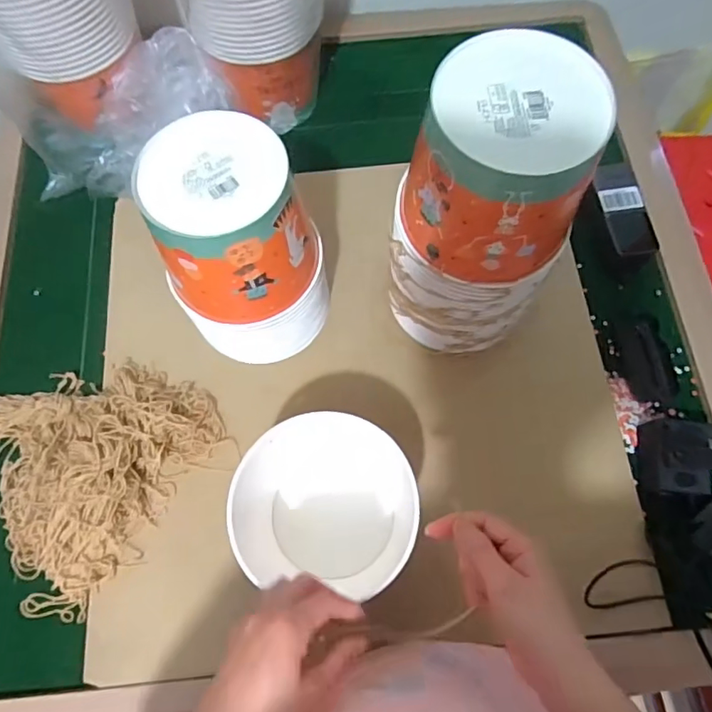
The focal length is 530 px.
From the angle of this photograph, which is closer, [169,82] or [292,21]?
[292,21]

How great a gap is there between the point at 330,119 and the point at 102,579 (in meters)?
0.720

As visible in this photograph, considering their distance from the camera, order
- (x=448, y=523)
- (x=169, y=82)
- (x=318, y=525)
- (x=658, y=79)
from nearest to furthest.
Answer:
(x=448, y=523)
(x=318, y=525)
(x=169, y=82)
(x=658, y=79)

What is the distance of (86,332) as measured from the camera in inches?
26.55

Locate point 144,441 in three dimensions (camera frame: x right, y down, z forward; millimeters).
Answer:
(-234, 95, 592)

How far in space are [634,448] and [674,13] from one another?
3.158ft

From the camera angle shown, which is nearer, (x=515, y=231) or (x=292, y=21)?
(x=515, y=231)

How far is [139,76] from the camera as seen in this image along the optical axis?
0.657m

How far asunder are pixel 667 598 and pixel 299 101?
2.480ft

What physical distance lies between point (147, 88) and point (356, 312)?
15.53 inches

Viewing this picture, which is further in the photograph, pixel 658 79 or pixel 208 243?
pixel 658 79

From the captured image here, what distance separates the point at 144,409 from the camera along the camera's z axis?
1.946 ft

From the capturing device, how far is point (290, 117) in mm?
759

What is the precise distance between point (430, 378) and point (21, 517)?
0.488 m

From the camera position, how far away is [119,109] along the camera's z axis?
664 millimetres

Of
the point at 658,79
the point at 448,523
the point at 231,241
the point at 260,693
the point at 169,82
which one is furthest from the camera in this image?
the point at 658,79

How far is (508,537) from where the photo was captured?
1.238 ft

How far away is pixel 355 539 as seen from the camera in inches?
22.37

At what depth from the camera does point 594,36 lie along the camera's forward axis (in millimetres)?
840

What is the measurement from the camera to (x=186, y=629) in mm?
562

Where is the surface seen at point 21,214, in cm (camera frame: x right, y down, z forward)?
(-45.5, -19.2, 72.5)

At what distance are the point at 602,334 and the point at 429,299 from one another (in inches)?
10.31

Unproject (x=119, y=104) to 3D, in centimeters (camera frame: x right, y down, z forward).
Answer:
(-29.3, -31.2, 66.1)
